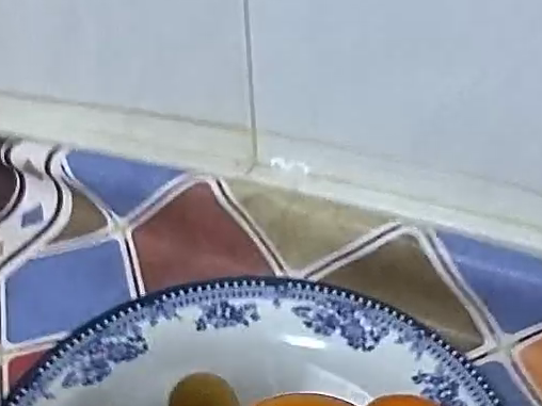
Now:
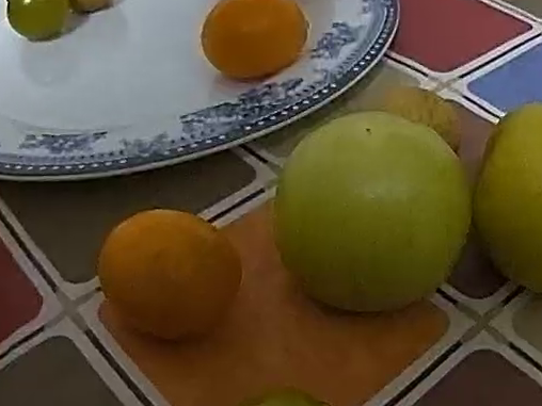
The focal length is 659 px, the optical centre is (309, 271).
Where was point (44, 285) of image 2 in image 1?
out of view
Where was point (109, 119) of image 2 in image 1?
out of view
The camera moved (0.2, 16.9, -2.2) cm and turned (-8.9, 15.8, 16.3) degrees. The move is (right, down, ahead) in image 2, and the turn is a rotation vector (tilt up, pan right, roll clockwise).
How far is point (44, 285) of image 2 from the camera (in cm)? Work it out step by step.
Same point in image 1: out of view, so can't triangulate
Depth ≈ 17.6 cm
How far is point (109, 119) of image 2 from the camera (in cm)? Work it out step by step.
Same point in image 1: out of view, so can't triangulate
Depth ≈ 21.9 cm
